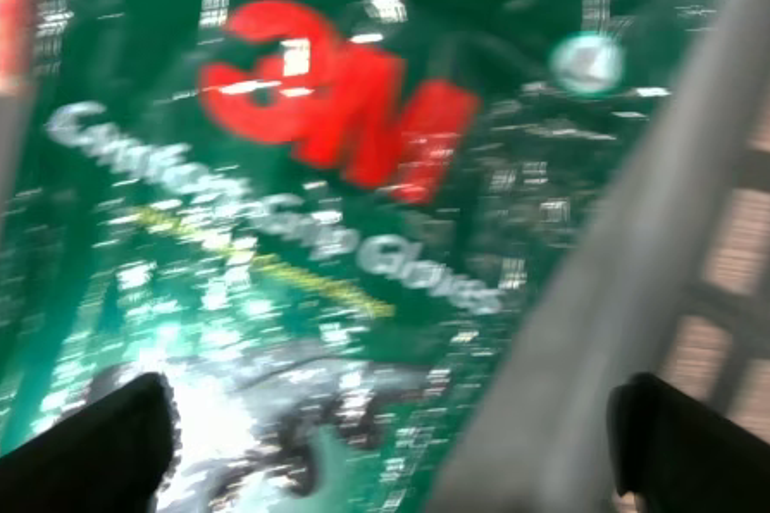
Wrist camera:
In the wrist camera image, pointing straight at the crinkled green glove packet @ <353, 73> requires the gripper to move up.
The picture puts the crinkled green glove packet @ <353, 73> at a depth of 13.9 centimetres.
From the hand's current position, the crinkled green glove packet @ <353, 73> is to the left.
